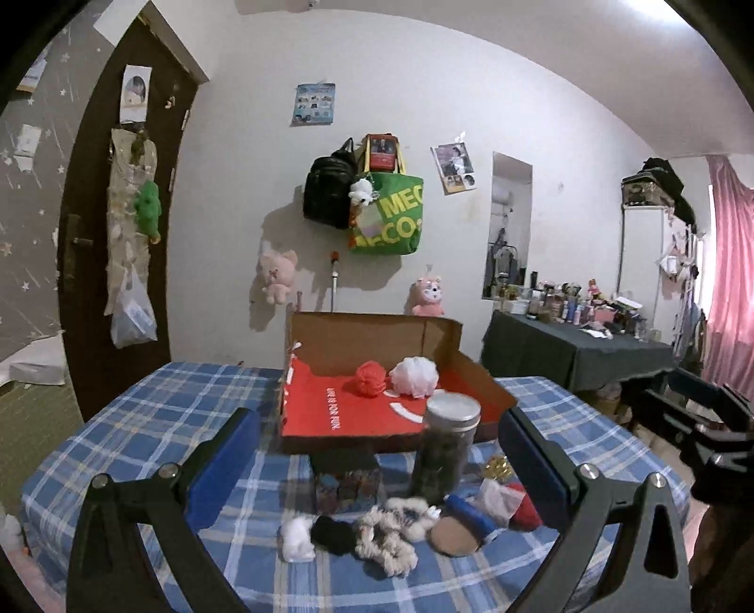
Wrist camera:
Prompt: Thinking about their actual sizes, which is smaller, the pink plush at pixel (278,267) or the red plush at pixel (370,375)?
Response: the red plush

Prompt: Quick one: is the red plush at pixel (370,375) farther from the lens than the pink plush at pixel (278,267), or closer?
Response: closer

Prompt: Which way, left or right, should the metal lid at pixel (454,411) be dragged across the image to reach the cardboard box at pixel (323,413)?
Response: left

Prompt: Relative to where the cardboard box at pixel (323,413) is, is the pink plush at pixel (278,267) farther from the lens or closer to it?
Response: farther

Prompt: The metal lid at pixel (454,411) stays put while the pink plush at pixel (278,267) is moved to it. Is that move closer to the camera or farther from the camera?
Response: closer

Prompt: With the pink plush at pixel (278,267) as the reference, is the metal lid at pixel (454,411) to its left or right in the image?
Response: right

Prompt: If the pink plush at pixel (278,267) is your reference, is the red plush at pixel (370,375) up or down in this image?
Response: down

